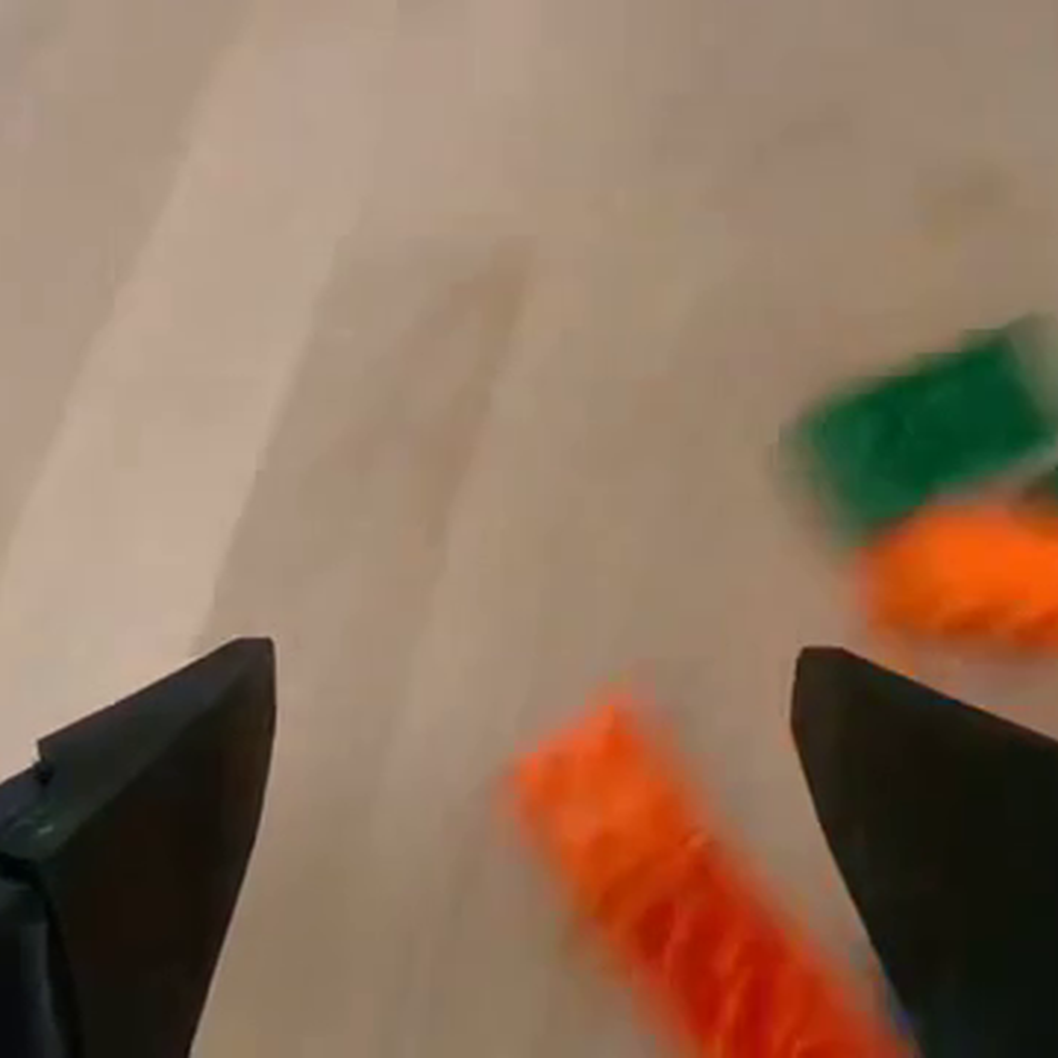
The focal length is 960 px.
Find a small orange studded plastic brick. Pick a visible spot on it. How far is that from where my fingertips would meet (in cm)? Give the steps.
Where the fingertips would meet: pixel (539, 704), depth ≈ 11.0 cm
Small orange studded plastic brick: pixel (683, 880), depth ≈ 18.8 cm
Ahead = object depth − fingertip depth = 18.8 − 11.0 = 7.8 cm
Right of the fingertips ≈ 3.6 cm
Down from the fingertips ≈ 4.9 cm
Total distance = √(ahead² + right² + down²) = √(7.8² + 3.6² + 4.9²) = 9.9 cm
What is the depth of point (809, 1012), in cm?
18.2
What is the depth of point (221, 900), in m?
0.09
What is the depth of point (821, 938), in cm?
20.8
